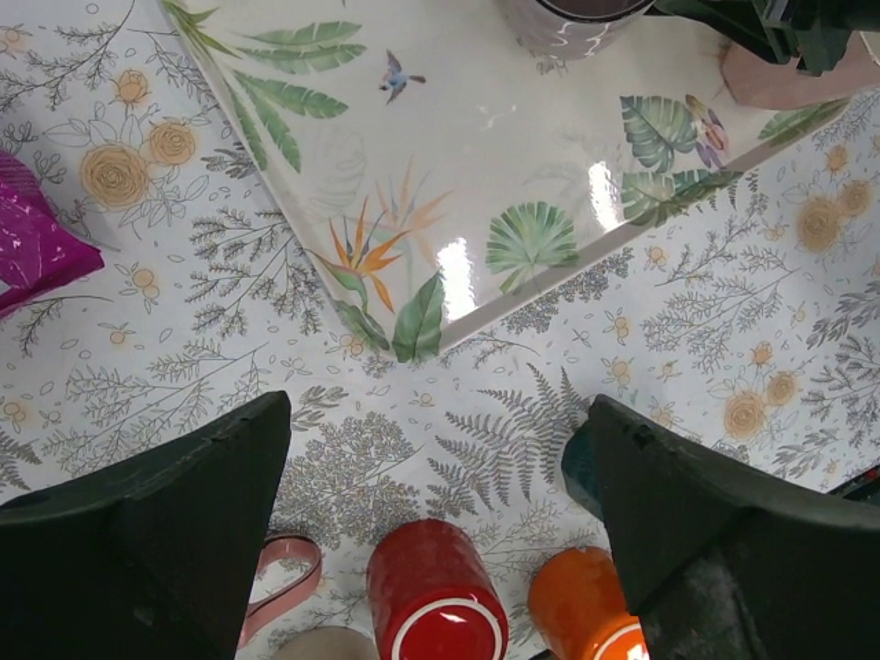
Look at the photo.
How far should the end effector advance along its axis to be level with the orange mug at column 582, row 618 (cm)? Digits only. -> 0.9
Can you tell me the distance from the gripper's fingers to the red mug at column 435, row 605 (cm)? Digits only. -> 22.6
distance gripper fingertips→the purple packet (cm)? Digits only. -> 27.1
How much further along its pointing direction must the tool tip go to reach the level of the leaf-printed tray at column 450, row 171 (cm)? Digits only. -> 24.6
Horizontal alignment with the orange mug at column 582, row 618 requires moving which way, left or right? -> right
